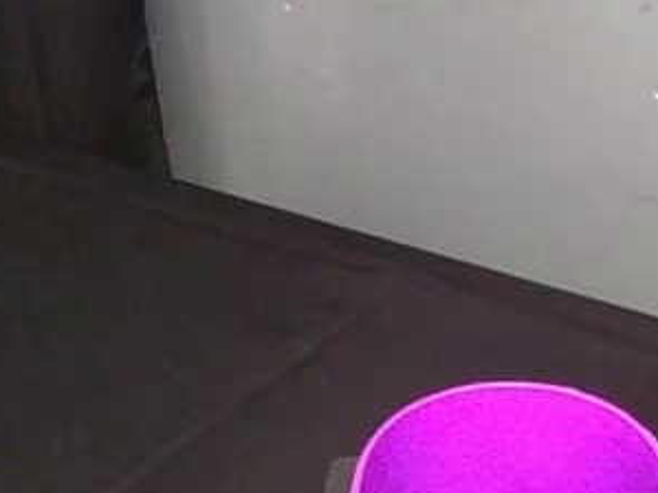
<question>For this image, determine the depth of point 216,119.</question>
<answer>40.8 inches</answer>
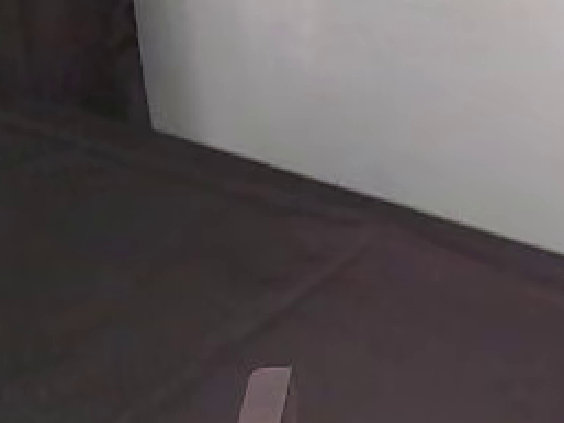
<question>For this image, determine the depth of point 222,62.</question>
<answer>39.7 inches</answer>
